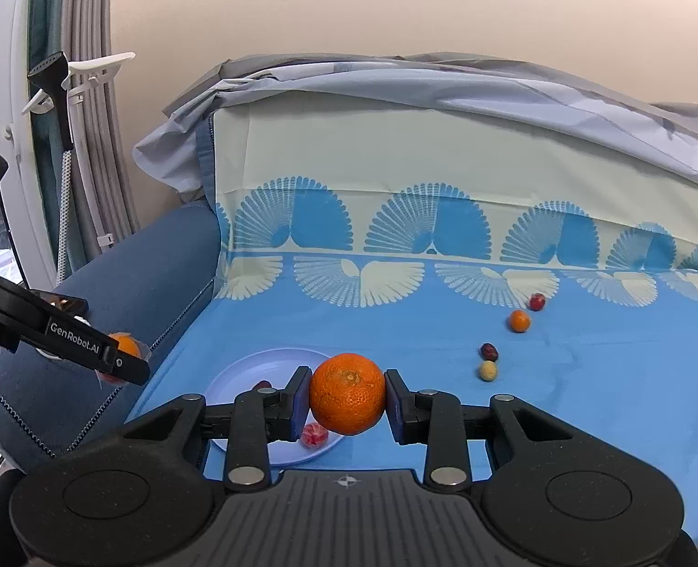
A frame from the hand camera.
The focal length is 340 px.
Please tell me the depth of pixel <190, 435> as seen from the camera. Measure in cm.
around 7.0 centimeters
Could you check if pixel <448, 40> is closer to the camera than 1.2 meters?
yes
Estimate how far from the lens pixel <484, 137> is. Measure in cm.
around 64.2 centimeters
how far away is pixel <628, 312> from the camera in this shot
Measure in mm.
around 518 millimeters
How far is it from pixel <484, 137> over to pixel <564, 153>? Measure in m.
around 0.197 meters
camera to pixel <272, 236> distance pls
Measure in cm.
around 73.1 centimeters
